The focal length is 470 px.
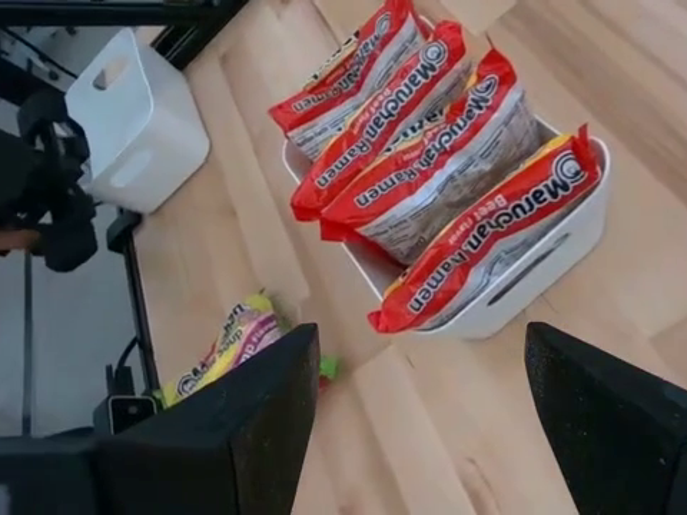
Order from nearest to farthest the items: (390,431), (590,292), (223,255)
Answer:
(590,292)
(390,431)
(223,255)

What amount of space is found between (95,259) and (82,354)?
178.8 centimetres

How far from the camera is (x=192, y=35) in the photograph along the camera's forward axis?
616mm

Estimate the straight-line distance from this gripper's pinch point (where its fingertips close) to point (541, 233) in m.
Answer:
0.137

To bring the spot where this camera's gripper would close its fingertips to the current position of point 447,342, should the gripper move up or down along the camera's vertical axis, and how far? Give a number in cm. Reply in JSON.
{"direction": "down", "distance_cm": 3.9}

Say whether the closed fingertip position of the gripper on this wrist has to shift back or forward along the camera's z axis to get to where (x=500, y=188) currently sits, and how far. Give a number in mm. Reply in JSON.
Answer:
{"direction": "forward", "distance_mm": 99}

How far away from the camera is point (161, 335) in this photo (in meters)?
0.491

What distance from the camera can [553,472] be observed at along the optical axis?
253mm

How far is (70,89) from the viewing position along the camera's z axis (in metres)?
0.608

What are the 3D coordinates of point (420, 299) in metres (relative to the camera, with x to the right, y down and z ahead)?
(0.037, 0.020, 0.220)

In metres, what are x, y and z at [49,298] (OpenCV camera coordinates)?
(-1.478, 0.207, 2.468)

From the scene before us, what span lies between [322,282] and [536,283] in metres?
0.181

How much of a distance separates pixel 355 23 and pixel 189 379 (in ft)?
1.226

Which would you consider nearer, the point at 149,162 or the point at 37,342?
the point at 149,162

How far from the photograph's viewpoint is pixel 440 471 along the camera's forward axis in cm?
28.9

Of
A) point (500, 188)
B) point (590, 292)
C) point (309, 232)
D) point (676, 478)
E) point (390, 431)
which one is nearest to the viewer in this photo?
point (676, 478)

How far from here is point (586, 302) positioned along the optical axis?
10.64 inches

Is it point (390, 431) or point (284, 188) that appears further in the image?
point (284, 188)

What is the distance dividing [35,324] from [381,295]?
8.955 feet

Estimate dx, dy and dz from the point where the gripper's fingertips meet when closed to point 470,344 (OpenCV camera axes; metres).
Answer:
(0.065, 0.038, 0.196)

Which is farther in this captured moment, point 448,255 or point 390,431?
point 390,431

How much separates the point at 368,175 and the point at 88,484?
227 millimetres

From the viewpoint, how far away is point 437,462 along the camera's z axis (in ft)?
0.958

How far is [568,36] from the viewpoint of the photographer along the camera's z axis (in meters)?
0.331

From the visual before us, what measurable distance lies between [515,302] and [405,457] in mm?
128

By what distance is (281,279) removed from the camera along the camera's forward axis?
418mm

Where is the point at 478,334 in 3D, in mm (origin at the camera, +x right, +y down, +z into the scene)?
(84, 47, 281)
